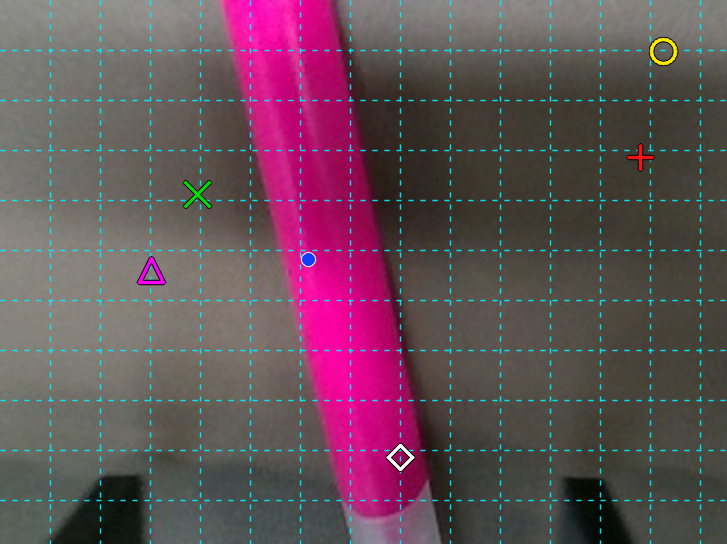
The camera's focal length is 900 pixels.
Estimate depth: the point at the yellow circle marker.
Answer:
Its depth is about 134 mm.
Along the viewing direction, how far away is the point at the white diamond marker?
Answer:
About 153 mm.
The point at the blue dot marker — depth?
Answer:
That's 137 mm.
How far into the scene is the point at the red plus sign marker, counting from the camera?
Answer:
The depth is 142 mm.
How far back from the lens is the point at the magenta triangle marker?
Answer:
I'd say 155 mm.
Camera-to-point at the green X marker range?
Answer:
Roughly 149 mm from the viewpoint.
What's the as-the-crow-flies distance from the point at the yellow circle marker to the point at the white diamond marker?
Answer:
Straight line: 79 mm.
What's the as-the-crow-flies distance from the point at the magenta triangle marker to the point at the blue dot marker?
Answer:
I'd say 33 mm.
